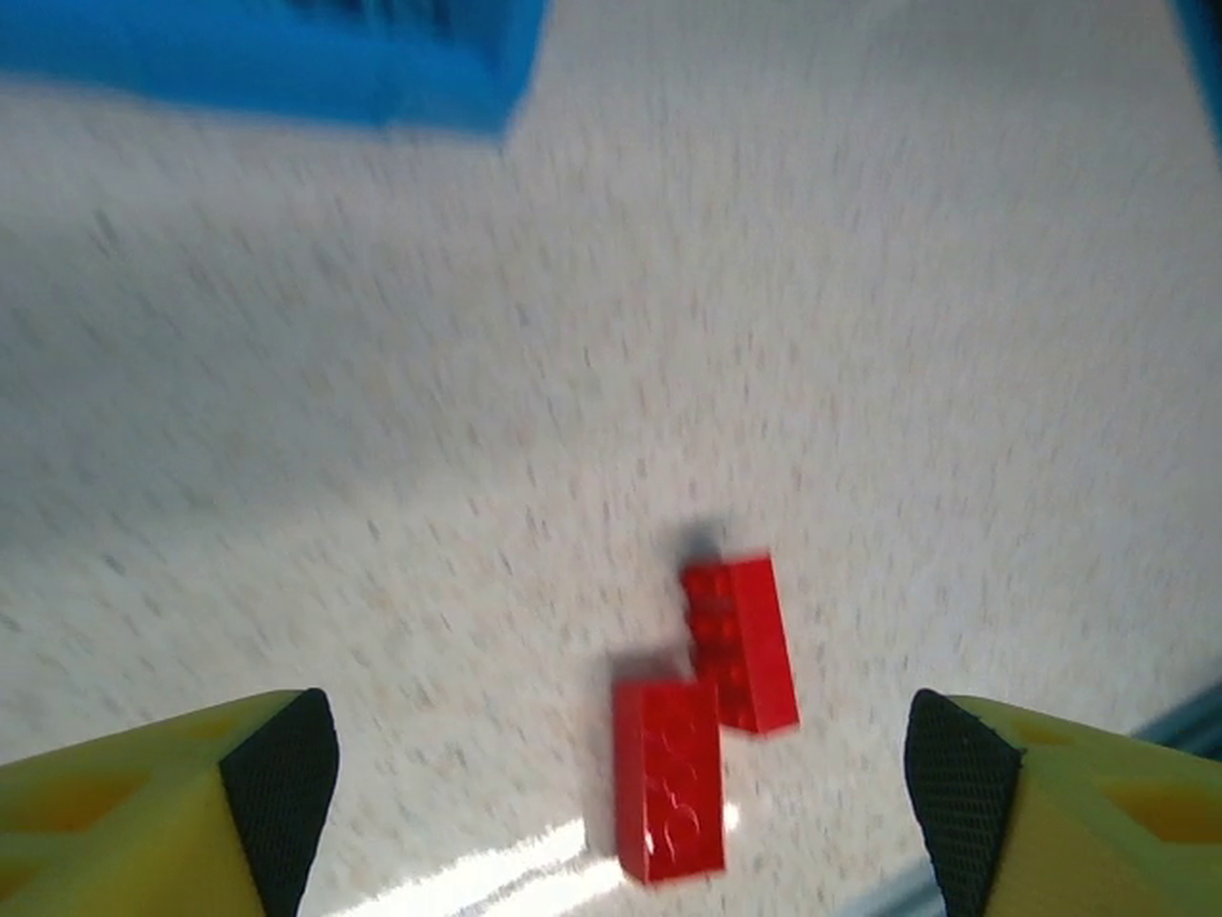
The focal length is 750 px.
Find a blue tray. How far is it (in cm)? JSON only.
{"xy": [358, 62], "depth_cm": 21.7}
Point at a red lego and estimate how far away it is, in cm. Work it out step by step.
Position in the image: (669, 740)
Opposite edges: (665, 681), (671, 878)
Apparent size = sqrt((671 - 665)^2 + (878 - 681)^2) = 197 px
Real size: about 6.3 cm
Distance = focal length * real size / apparent size = 750 * 6.3 / 197 = 24.0 cm
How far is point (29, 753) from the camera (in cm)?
19.7
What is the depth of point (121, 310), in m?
0.226
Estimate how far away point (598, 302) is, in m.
0.298
